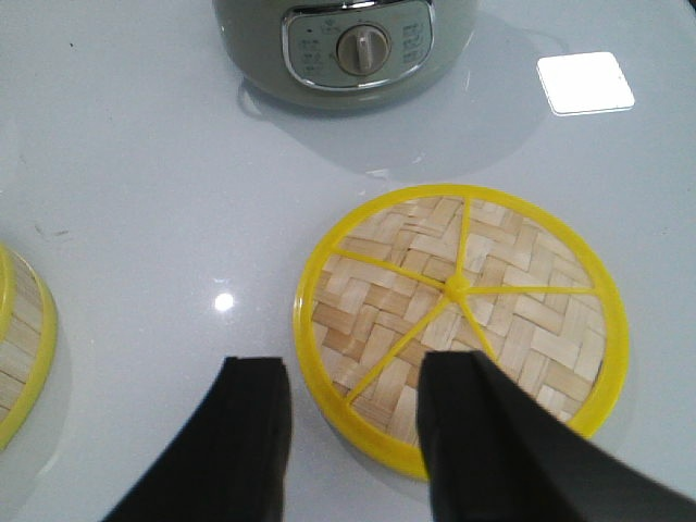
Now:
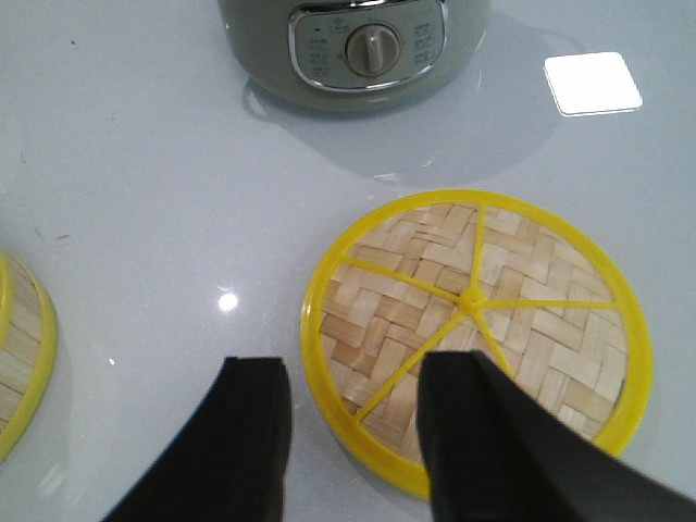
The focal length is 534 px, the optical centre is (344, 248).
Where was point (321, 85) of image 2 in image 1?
[313, 84]
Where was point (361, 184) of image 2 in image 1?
[352, 179]
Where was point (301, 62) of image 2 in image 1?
[294, 62]
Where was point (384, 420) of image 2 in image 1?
[373, 402]
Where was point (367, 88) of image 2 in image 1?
[357, 87]
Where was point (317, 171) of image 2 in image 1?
[309, 167]
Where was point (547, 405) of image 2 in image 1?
[528, 386]
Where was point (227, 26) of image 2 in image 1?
[223, 28]
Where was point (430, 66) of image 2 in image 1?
[418, 66]
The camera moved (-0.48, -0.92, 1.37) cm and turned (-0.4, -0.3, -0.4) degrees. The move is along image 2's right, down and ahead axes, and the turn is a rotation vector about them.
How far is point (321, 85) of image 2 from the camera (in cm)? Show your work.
In image 1: (313, 84)
Lens distortion: small
With the camera's turn undone = (313, 84) rotated by (0.4, 0.3, 0.4) degrees = (317, 80)
Disparity in y = 80 - 85 = -5 px, too small to triangulate
Depth by eye ≈ 42.9 cm
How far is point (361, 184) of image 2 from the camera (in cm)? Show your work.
In image 1: (352, 179)
Lens distortion: small
With the camera's turn undone = (352, 179) rotated by (0.4, 0.3, 0.4) degrees = (355, 175)
Disparity in y = 175 - 184 = -9 px, too small to triangulate
Depth by eye ≈ 44.6 cm
